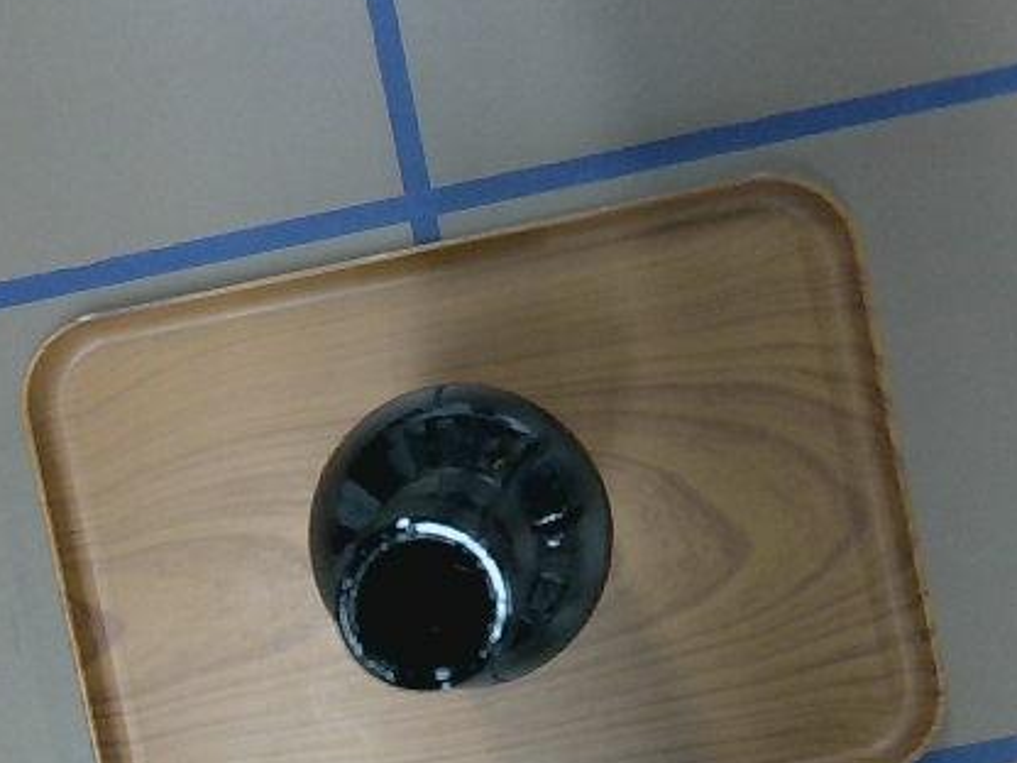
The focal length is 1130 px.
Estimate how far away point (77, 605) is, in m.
0.427
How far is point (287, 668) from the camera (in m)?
0.426
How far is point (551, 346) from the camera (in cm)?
42.0
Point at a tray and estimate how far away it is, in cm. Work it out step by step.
Pixel: (751, 663)
Opposite edges: (73, 631), (897, 463)
Apparent size = sqrt((897 - 73)^2 + (631 - 463)^2) = 841 px
Actual size: about 31.5 cm
Distance from the camera = focal length * actual size / apparent size = 1130 * 31.5 / 841 = 42.3 cm
